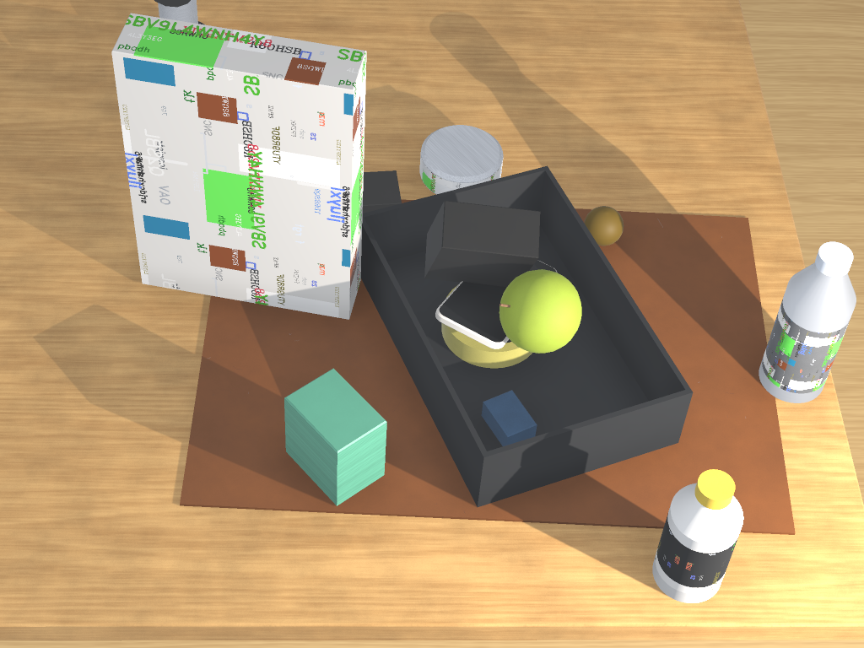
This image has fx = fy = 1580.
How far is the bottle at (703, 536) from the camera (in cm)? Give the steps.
Actual span ≈ 5.8 cm
Opposite edges: (665, 524), (734, 547)
Apparent span = √((734 − 665)² + (547 − 524)²) = 73 px
Distance from the camera = focal length × actual span ÷ apparent span = 1580 × 5.8 ÷ 73 = 125.5 cm
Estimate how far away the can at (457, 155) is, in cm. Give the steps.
Actual span ≈ 8.6 cm
Opposite edges: (420, 165), (499, 145)
Apparent span = √((499 − 420)² + (165 − 145)²) = 81 px
Distance from the camera = focal length × actual span ÷ apparent span = 1580 × 8.6 ÷ 81 = 167.8 cm
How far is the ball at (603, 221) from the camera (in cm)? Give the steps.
Actual span ≈ 3.9 cm
Opposite edges: (594, 208), (616, 240)
Apparent span = √((616 − 594)² + (240 − 208)²) = 39 px
Distance from the camera = focal length × actual span ÷ apparent span = 1580 × 3.9 ÷ 39 = 158.0 cm
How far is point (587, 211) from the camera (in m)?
1.623
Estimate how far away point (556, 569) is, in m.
1.348
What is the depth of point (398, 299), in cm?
144.0
